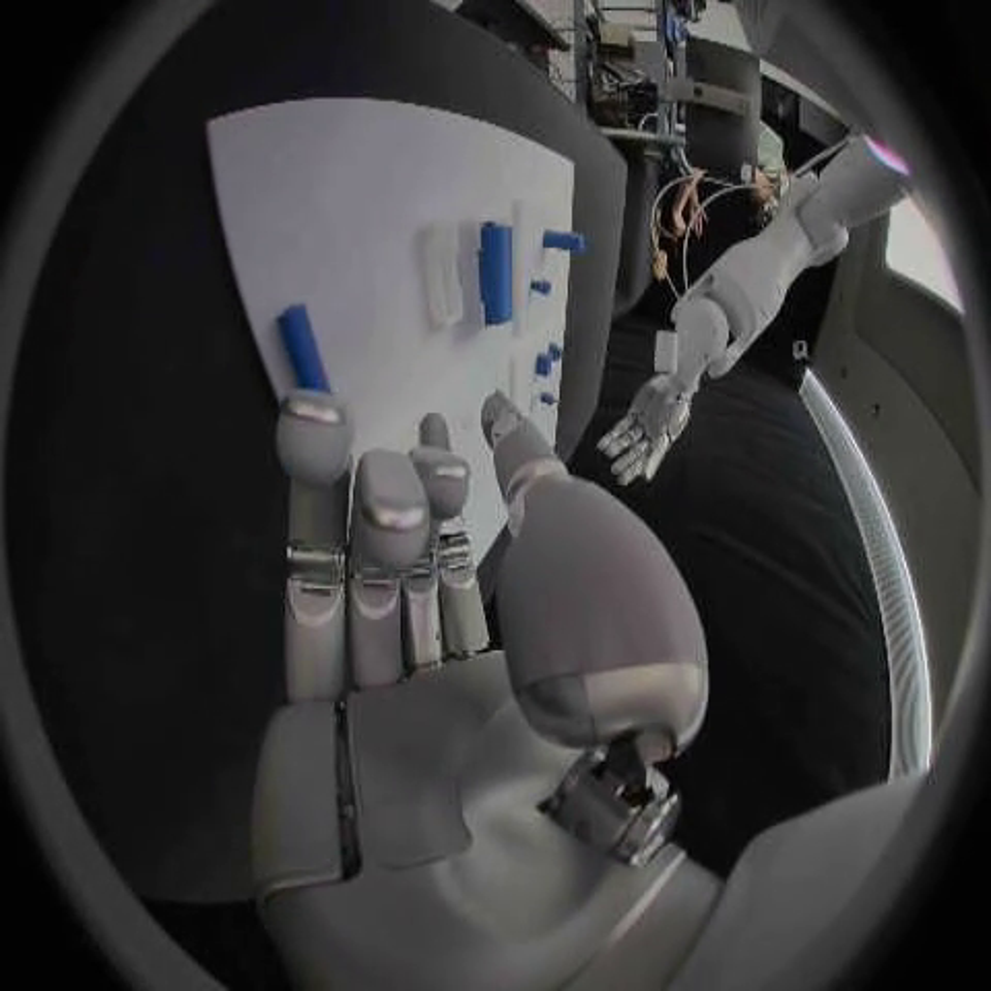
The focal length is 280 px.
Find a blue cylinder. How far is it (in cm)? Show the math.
Location: (496, 238)
Edge pixels: (495, 226), (495, 323)
Span in the image = 323 - 226 = 97 px
Real span ~ 5.7 cm
Depth = focal length * real span / span in the image = 280 * 5.7 / 97 = 16.5 cm
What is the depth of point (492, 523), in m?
0.373
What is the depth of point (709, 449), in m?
1.231
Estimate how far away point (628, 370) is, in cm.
173.9
